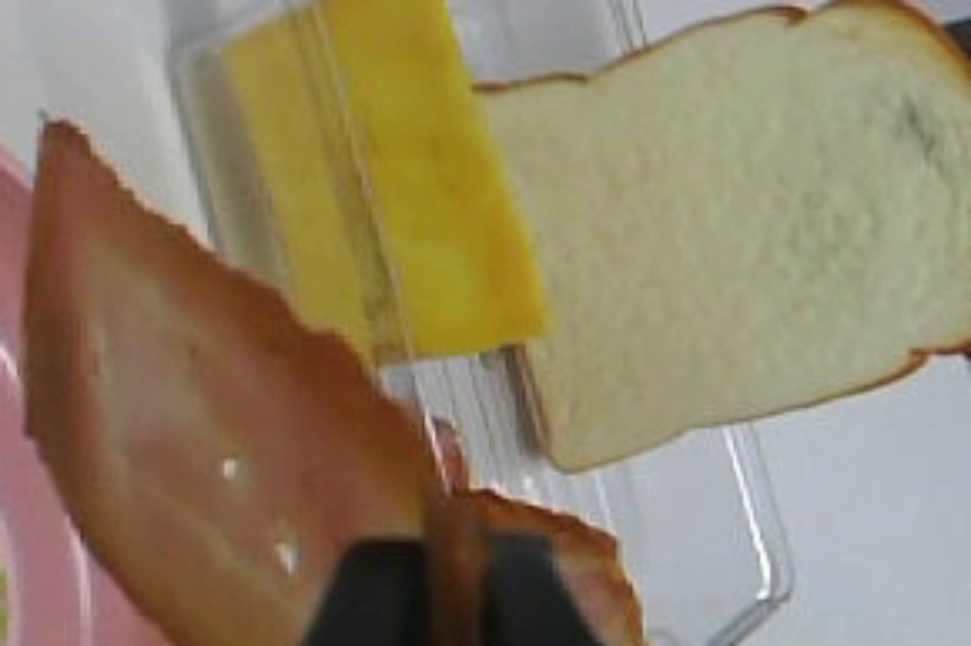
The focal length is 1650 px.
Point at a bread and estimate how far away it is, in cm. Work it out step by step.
Position in the image: (775, 212)
Endpoints: (698, 28), (805, 402)
Size in the image = √((805 − 698)² + (402 − 28)²) = 389 px
True size ≈ 9.9 cm
Depth = focal length × true size / size in the image = 1650 × 9.9 / 389 = 42.0 cm
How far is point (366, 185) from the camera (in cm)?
34.5
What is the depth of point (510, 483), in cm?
44.1
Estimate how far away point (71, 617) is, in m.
0.313
